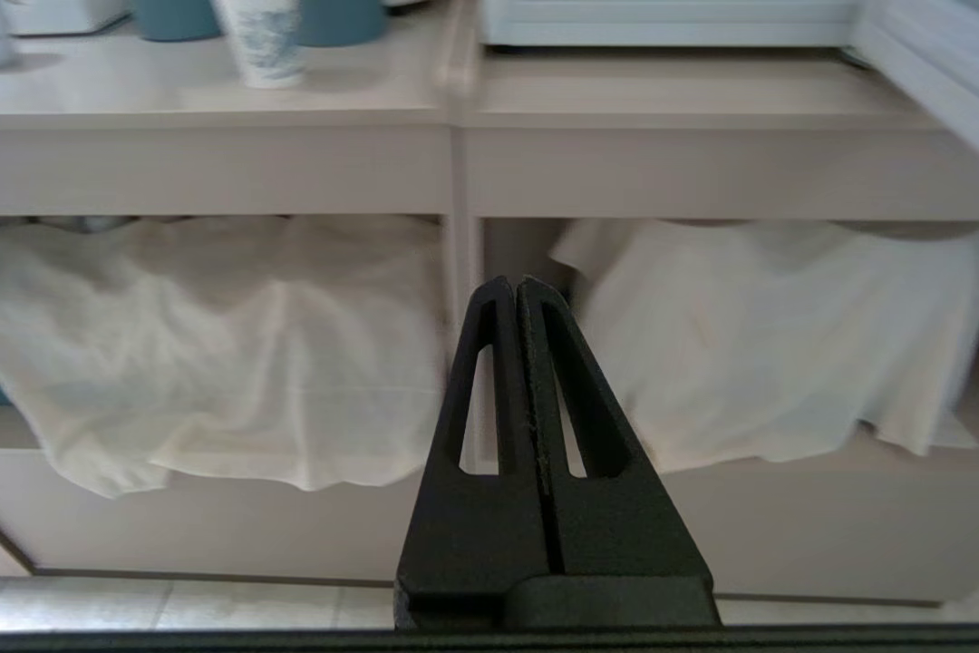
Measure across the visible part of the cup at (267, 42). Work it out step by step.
Physical size ≈ 5.9 cm
Endpoints: (230, 45), (297, 40)
Size in pixels = sqrt((297 - 230)^2 + (45 - 40)^2) = 67 px
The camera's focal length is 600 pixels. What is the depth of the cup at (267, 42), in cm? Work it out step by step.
Depth = focal length * physical size / size in pixels = 600 * 5.9 / 67 = 52.8 cm
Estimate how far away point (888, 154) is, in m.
0.500
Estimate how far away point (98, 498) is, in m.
0.919
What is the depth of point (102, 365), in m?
0.839
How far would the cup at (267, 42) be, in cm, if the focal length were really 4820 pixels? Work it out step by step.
Depth = focal length * physical size / size in pixels = 4820 * 5.9 / 67 = 424.4 cm
